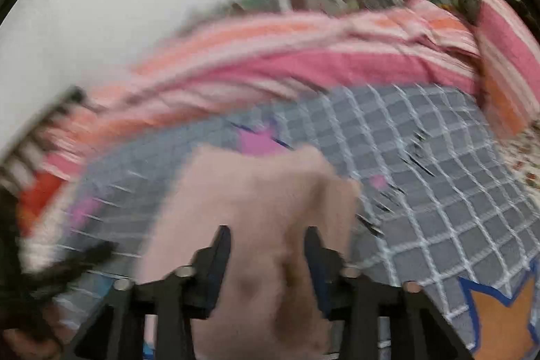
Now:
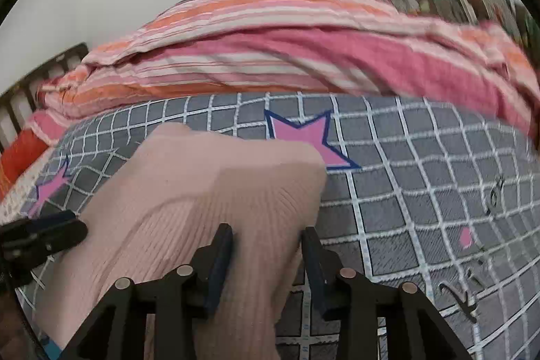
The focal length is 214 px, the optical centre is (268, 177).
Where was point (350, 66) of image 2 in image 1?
[286, 78]
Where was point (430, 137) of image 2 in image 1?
[354, 118]
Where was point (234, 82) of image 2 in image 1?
[208, 107]
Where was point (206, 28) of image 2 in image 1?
[183, 72]
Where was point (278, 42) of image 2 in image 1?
[234, 73]
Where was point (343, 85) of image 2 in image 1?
[286, 93]
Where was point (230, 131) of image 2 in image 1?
[211, 144]
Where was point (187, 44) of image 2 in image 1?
[171, 85]
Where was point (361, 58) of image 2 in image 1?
[293, 71]
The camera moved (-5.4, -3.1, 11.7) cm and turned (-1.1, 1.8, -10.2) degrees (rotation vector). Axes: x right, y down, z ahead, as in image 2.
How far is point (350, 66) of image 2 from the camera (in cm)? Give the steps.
In image 1: (286, 78)
Lens distortion: too large to triangulate
Estimated depth ≈ 24.2 cm
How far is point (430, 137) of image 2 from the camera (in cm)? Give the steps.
In image 1: (354, 118)
Lens distortion: too large to triangulate
Estimated depth ≈ 19.8 cm
